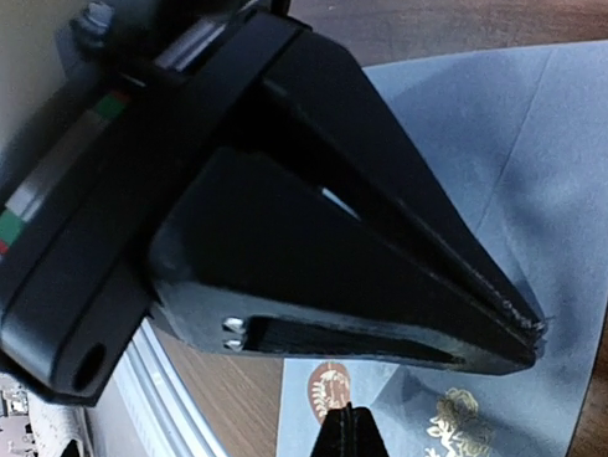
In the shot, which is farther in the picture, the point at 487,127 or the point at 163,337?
the point at 163,337

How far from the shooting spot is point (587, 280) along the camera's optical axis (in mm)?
79

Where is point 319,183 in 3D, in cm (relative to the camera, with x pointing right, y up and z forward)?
(0.3, 0.8, 7.1)

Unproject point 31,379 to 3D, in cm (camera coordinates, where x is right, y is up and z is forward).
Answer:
(-4.2, -2.3, 5.2)

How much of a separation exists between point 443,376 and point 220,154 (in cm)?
9.0

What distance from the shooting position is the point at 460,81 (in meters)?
0.106

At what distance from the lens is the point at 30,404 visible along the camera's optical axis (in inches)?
25.61

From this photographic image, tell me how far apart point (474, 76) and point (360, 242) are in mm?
71

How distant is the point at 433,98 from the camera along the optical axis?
114mm

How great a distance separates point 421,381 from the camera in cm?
11.5

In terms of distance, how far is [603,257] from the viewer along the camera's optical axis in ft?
0.250

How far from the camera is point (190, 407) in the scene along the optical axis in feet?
0.817

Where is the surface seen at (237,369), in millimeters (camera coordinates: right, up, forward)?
(-34, -70, 202)

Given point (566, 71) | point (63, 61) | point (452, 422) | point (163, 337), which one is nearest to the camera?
point (63, 61)

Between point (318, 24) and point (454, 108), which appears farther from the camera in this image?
point (318, 24)

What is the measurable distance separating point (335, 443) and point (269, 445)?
0.121 m

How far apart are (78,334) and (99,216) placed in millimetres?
14

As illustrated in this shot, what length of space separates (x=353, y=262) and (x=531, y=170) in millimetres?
60

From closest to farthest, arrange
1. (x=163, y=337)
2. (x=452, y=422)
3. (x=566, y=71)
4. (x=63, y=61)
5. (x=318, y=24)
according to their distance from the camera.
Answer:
(x=63, y=61)
(x=566, y=71)
(x=452, y=422)
(x=318, y=24)
(x=163, y=337)

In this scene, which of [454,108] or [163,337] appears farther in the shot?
[163,337]

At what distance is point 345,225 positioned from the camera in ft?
0.199

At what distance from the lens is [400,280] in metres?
0.063

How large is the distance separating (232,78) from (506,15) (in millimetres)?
81
